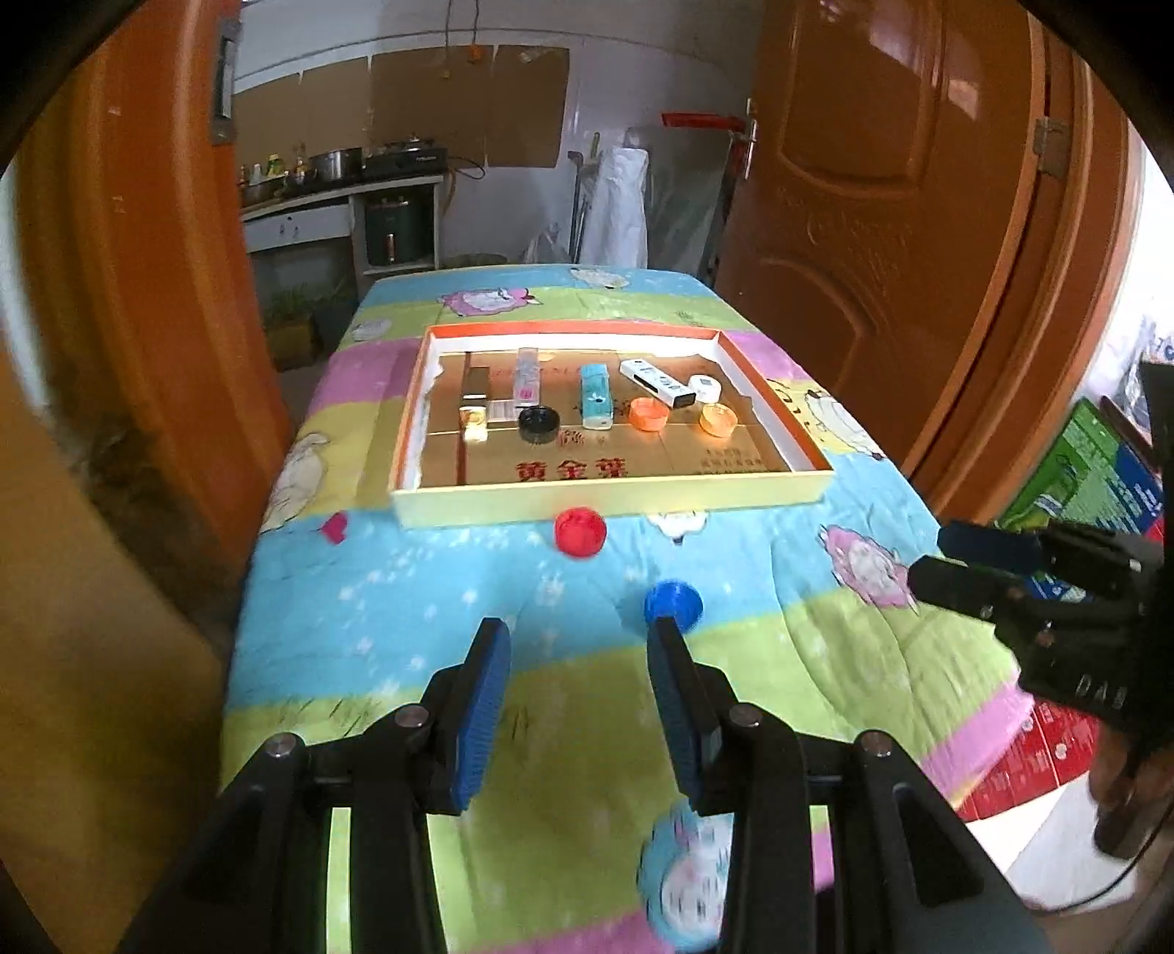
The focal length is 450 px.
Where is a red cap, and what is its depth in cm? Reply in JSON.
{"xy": [580, 530], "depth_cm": 26.4}
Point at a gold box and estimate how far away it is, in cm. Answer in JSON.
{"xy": [475, 401], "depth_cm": 31.9}
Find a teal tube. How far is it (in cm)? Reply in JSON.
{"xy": [596, 397], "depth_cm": 34.3}
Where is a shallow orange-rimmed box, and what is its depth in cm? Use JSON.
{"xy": [778, 434], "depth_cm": 35.4}
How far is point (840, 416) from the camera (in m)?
0.416
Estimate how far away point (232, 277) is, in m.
0.191
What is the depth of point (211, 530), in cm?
20.5
